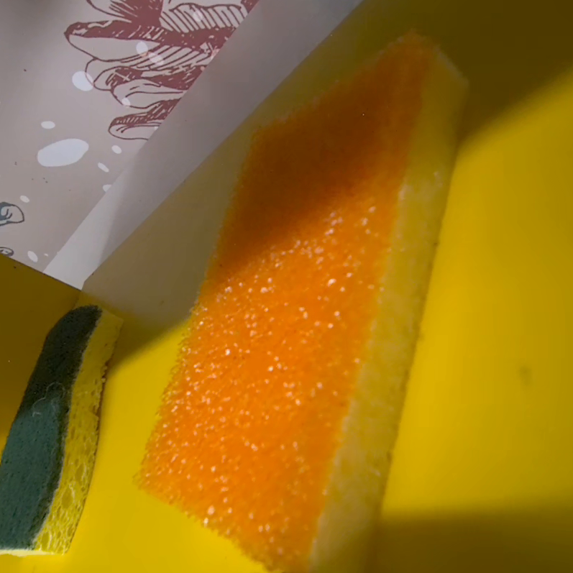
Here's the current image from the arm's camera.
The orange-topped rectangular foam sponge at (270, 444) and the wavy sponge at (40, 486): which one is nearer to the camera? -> orange-topped rectangular foam sponge
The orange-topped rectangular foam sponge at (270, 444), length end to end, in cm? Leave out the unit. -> 11.4
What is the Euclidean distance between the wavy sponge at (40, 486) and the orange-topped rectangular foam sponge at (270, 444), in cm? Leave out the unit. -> 14.6
